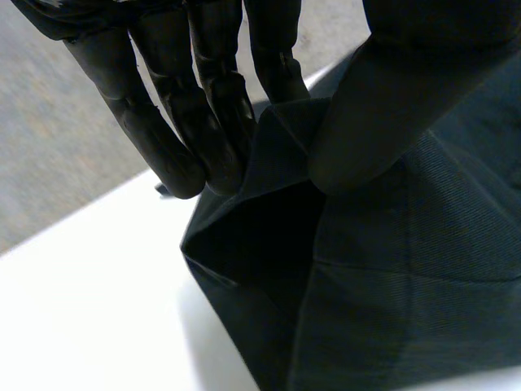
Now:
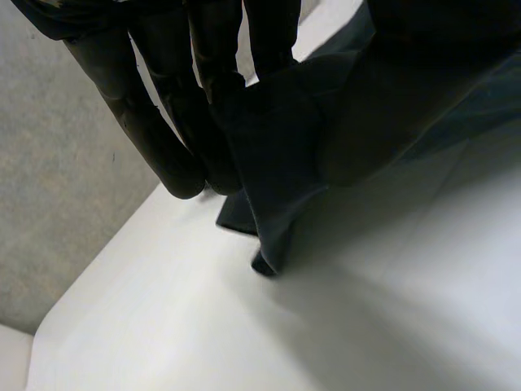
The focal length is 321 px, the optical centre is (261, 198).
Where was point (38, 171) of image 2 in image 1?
[29, 109]
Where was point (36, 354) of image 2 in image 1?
out of view
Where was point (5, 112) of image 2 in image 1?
[14, 35]
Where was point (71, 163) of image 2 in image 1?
[67, 112]
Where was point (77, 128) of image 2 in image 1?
[86, 79]
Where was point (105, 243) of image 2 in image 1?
[75, 208]
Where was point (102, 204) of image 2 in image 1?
[86, 166]
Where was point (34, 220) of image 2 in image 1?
[6, 159]
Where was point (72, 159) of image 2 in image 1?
[70, 109]
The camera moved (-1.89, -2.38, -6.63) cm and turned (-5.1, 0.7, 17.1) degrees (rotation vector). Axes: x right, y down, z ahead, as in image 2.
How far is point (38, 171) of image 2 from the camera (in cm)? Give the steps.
In image 1: (29, 109)
Lens distortion: small
Corrected for the turn = (29, 109) rotated by (5.1, -0.7, -17.1) degrees = (-2, 153)
Disparity in x = -2 − 38 = -40 px
Pixels from centre = -2 − 261 = -263 px
Depth = (focal length × move right − pixels from centre × move ahead) / disparity = (321 × (-1.89) − (-263) × (-6.63)) / (-40) = (-606.69 − 1743.69) / (-40) = -2350.38 / (-40) = 58.8 cm
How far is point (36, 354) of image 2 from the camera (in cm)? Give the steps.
In image 1: out of view, so can't triangulate
Depth ≈ 55.8 cm
